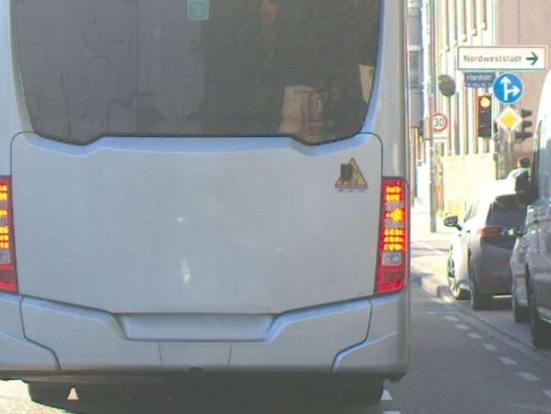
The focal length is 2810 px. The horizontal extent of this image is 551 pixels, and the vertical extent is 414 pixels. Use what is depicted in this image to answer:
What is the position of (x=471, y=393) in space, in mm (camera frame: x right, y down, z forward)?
(1467, 1379, 20991)

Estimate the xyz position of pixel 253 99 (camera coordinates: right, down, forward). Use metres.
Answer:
(-0.13, -0.61, 16.10)

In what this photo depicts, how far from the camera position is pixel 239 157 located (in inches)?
632

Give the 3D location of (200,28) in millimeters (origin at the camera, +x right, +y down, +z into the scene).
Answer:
(-432, -1020, 16136)

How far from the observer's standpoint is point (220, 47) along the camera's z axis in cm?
1611

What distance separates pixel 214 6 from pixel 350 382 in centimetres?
234

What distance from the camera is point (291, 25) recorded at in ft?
52.9

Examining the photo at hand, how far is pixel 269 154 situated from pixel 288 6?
33.8 inches

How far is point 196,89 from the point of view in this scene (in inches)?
635

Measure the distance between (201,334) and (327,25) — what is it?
1.91 meters

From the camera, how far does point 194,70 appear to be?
16.1 metres

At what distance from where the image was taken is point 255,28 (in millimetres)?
16124

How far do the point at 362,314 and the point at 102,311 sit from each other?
150 centimetres

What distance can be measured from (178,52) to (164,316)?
1.51m

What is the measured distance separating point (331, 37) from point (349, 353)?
71.1 inches

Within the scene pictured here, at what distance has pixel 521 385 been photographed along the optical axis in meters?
21.6

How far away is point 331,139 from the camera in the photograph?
16.1 metres

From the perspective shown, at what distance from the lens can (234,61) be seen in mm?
16096
